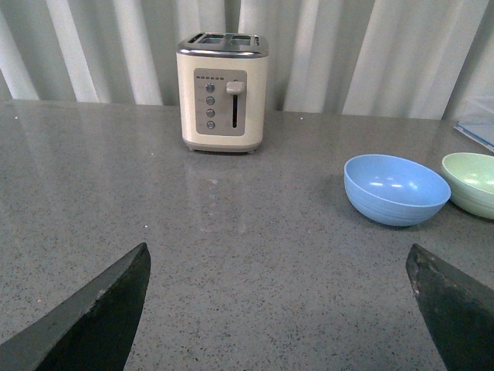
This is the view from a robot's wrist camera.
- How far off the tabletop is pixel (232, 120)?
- 2.9 inches
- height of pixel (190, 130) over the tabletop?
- 2.0 inches
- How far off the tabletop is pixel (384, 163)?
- 1.8 inches
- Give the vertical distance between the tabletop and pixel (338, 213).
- 0.0 inches
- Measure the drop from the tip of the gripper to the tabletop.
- 6.9 inches
